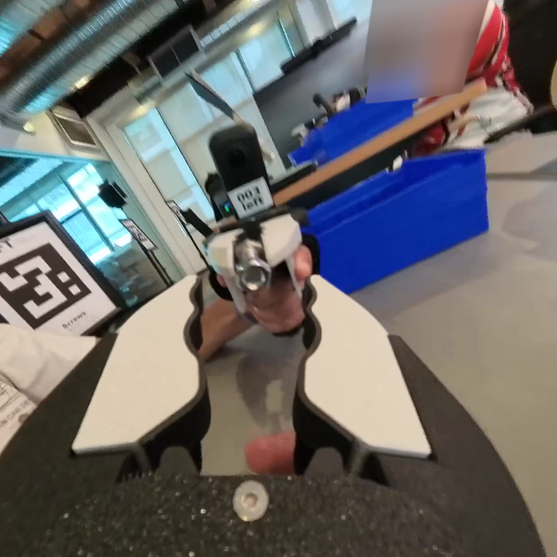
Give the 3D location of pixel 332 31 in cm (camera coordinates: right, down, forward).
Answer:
(52.8, -256.3, 335.3)

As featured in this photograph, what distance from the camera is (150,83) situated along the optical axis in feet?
13.024

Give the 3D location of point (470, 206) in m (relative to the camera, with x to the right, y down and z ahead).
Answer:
(0.234, -0.085, 0.394)

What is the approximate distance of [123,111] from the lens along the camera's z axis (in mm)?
4349

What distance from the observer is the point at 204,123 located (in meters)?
4.745

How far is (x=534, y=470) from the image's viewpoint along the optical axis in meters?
0.158

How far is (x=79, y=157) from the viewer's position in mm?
3791

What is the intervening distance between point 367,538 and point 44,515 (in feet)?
0.178

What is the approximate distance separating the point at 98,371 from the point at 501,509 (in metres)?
0.091

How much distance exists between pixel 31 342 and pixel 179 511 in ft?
1.621

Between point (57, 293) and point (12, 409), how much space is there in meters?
0.398

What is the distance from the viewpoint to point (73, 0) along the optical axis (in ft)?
9.197

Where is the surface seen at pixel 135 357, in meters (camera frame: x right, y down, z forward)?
(-0.041, 0.023, 0.077)

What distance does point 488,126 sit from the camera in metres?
1.209

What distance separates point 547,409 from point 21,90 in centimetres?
421.0

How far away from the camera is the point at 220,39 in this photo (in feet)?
12.853

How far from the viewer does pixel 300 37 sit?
4452 mm

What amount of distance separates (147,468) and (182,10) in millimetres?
5012

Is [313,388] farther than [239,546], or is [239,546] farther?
[313,388]
